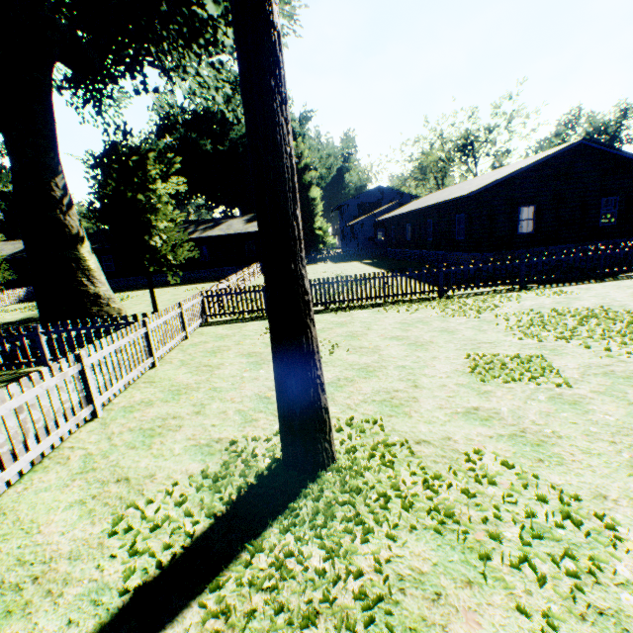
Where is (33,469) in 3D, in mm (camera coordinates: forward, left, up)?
(4590, 4109, -2216)

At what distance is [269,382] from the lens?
6.70m

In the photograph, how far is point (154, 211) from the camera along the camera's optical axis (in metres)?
12.8

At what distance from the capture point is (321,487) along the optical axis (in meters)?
3.62

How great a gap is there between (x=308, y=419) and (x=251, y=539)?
127 cm

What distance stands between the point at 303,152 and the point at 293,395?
4339 centimetres

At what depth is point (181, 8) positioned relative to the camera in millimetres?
12320

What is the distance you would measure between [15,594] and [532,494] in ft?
16.4

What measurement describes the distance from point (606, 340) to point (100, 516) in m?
9.71

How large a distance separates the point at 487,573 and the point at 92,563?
3600mm

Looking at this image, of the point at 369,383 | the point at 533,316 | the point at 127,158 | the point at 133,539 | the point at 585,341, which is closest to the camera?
the point at 133,539

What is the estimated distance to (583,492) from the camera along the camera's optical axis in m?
3.27

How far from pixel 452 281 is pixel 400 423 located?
33.9 feet

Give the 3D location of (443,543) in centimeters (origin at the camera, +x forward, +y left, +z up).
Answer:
(289, -116, -207)

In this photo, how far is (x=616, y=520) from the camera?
288cm

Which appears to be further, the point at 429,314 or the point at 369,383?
the point at 429,314

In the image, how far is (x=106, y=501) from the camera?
3814 mm

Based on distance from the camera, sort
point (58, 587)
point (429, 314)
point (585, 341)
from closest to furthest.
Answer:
point (58, 587) < point (585, 341) < point (429, 314)

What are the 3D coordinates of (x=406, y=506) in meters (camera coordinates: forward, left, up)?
(3.26, -0.92, -1.96)

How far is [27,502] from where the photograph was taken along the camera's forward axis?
3934mm

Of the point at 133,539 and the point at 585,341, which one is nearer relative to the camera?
the point at 133,539

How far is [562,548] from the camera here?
274 centimetres

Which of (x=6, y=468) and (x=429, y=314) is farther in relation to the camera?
(x=429, y=314)
